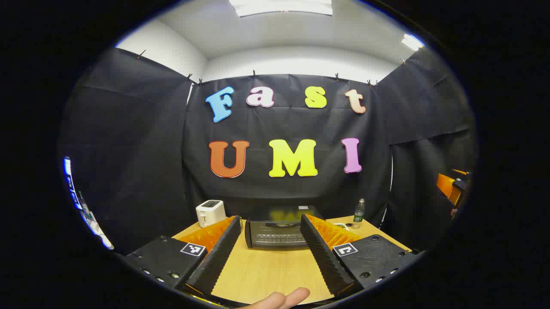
### i need the depth for the black electric oven @ x=277, y=234
Tell me briefly.
Estimated at 474 mm.

### I need to know: is point x=372, y=205 nearer the camera than the white toaster @ x=210, y=212 is?
no

### How far into the scene is point x=324, y=241, counting from the camera? Tell me briefly.
Looks like 78 mm.

### Length of the straight line joining the white toaster @ x=210, y=212 and the black electric oven @ x=277, y=234? Tell me briefly.
Around 370 mm.

